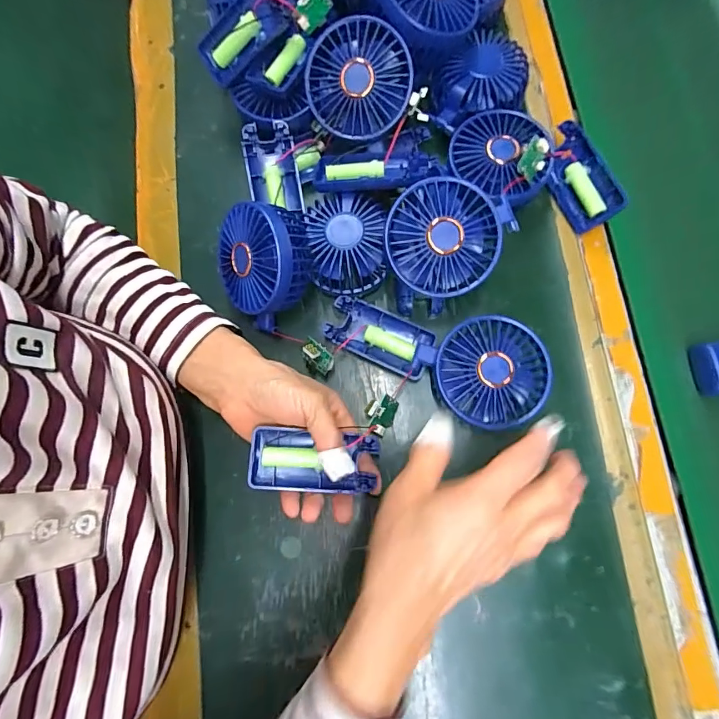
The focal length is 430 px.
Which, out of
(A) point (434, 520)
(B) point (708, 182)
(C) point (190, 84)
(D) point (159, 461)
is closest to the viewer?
(A) point (434, 520)

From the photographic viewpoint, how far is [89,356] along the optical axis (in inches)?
9.67

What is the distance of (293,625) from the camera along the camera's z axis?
1.090ft

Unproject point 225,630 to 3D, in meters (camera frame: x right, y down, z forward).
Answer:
(-0.105, 0.212, 0.334)

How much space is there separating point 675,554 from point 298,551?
0.962 ft

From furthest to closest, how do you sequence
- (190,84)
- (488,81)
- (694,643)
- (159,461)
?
(190,84), (488,81), (694,643), (159,461)

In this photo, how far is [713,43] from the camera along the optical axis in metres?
0.479

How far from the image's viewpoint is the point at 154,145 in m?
0.435

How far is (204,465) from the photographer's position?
14.42 inches

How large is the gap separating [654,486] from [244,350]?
33.7cm

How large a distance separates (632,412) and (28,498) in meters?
0.413

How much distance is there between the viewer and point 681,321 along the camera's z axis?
54.6cm

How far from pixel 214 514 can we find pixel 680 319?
59.5cm

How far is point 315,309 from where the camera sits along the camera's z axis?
1.249 feet

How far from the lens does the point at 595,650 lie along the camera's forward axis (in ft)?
1.040

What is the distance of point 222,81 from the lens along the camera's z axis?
38.5cm

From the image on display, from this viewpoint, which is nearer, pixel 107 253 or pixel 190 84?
pixel 107 253

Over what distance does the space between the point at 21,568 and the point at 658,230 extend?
71.9 centimetres

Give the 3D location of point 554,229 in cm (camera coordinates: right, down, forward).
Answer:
(17.9, -11.9, 38.9)

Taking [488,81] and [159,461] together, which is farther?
[488,81]

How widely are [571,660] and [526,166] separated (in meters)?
0.378

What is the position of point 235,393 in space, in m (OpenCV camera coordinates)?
(-0.087, 0.024, 0.299)

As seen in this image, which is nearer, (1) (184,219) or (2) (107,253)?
(2) (107,253)
